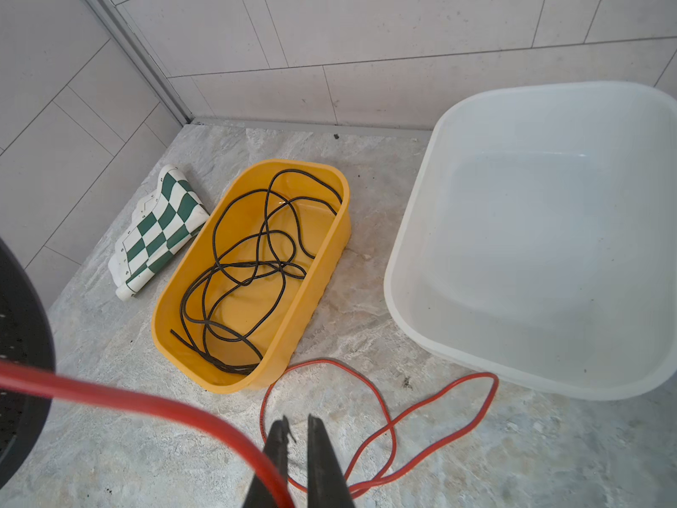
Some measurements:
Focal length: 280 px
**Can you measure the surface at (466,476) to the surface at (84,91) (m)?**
0.762 m.

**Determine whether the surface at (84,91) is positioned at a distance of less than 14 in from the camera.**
Nope.

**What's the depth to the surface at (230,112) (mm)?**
581 mm.

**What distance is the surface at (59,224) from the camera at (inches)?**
19.1 in.

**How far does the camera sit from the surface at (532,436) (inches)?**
8.8 in.

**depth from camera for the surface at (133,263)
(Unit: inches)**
16.2 in.

